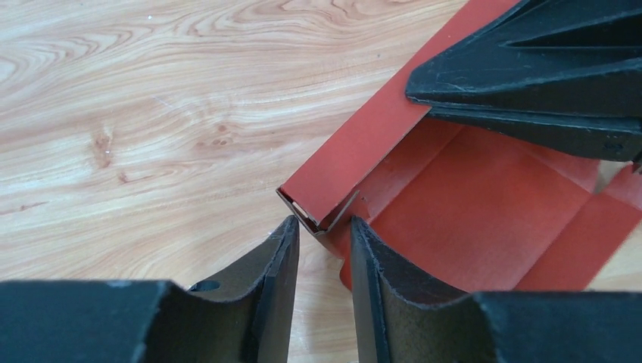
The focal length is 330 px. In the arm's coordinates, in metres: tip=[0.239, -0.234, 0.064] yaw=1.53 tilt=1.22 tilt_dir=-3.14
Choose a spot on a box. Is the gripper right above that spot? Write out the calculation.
Box: pixel (484, 219)
Spot straight below the gripper: (323, 222)
Error right in the image ≈ 0.087 m
Error up in the image ≈ 0.010 m
Image right, in the arm's axes = (cos(yaw), sin(yaw)) = (cos(1.53), sin(1.53)) = (0.041, 0.999)
Image up, in the arm's axes = (-sin(yaw), cos(yaw)) = (-0.999, 0.041)
Move = error right × image right + error up × image up = 0.087 × (0.041, 0.999) + 0.010 × (-0.999, 0.041) = (-0.006, 0.087) m
Target = tip + move = (0.239, -0.234) + (-0.006, 0.087) = (0.233, -0.147) m
Distance to move = √((-0.006)² + 0.087²) = 0.087 m
Lined up (within 0.02 m)? 0.087 ≥ 0.02, so no
